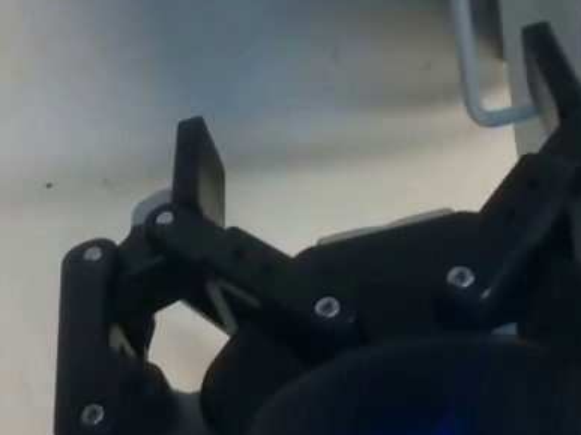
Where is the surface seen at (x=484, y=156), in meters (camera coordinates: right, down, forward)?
(0.140, -0.044, 0.671)

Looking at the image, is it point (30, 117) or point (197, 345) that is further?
point (197, 345)

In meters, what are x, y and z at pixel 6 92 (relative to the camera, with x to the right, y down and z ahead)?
(-0.147, -0.065, 0.467)

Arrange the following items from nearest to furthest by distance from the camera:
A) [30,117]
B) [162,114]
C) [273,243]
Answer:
[30,117]
[162,114]
[273,243]

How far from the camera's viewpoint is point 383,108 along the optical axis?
603mm

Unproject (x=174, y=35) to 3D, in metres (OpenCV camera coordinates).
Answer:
(-0.064, -0.101, 0.502)

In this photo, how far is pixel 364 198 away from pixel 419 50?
106mm

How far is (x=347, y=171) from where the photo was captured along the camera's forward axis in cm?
61.1

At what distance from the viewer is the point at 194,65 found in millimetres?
517

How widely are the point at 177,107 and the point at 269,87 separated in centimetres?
6.1

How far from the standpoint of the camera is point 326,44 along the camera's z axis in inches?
21.92

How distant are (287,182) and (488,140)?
0.167 m

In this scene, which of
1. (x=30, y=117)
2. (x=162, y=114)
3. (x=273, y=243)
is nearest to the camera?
(x=30, y=117)

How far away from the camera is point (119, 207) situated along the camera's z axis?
0.532 m

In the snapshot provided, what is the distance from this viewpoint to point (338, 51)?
56.4cm

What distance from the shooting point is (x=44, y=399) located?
56.7 cm

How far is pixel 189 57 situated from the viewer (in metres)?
0.513

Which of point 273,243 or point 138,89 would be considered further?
point 273,243

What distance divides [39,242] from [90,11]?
135 mm

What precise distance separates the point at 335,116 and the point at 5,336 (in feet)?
0.802

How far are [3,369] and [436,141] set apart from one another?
324 millimetres

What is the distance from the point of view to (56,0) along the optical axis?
46.0cm
